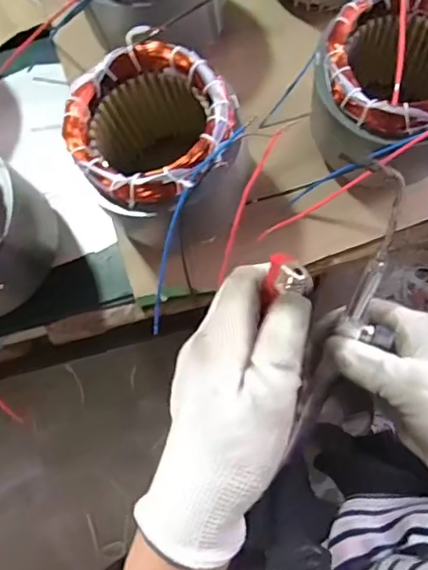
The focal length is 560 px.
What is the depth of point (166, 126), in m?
0.46
